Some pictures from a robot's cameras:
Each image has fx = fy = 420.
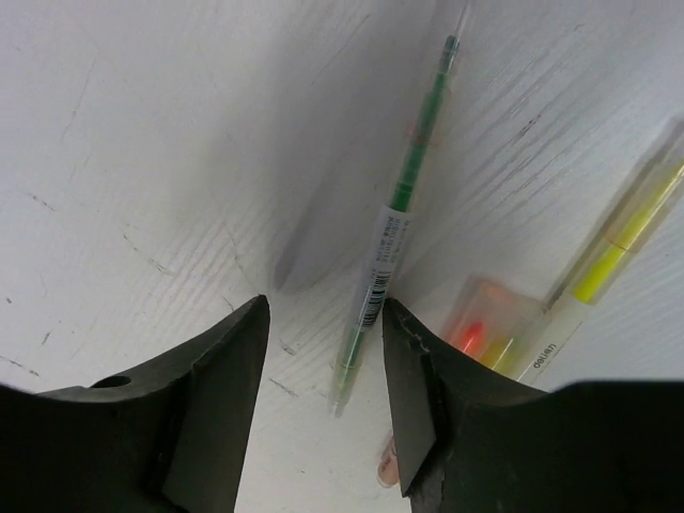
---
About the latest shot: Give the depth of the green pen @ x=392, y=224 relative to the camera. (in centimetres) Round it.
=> about 13 centimeters
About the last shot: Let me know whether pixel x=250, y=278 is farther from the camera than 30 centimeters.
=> no
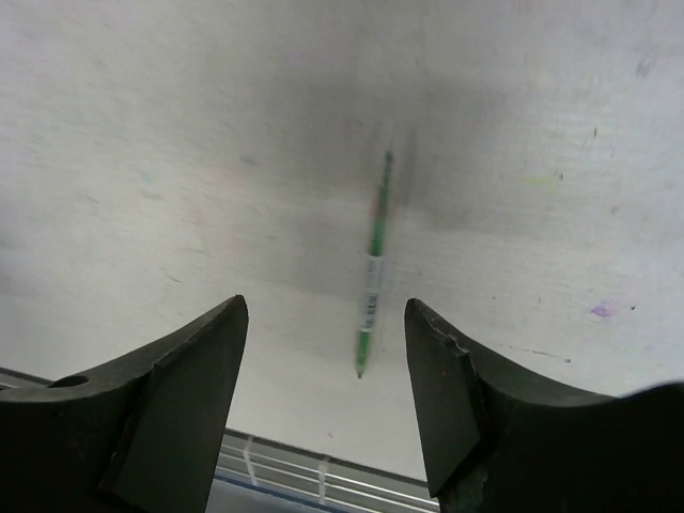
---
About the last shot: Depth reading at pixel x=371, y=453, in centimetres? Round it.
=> about 30 centimeters
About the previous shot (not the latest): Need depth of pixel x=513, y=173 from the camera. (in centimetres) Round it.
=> about 12 centimeters
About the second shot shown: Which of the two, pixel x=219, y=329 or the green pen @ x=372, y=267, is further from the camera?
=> the green pen @ x=372, y=267
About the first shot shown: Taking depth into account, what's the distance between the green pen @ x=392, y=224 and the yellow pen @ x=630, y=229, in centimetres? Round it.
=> about 7 centimeters
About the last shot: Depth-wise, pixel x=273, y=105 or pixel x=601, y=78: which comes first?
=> pixel x=601, y=78
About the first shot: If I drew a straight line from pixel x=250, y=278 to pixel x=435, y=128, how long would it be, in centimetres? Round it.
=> about 8 centimeters
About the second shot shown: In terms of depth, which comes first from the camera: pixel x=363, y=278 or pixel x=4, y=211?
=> pixel x=363, y=278
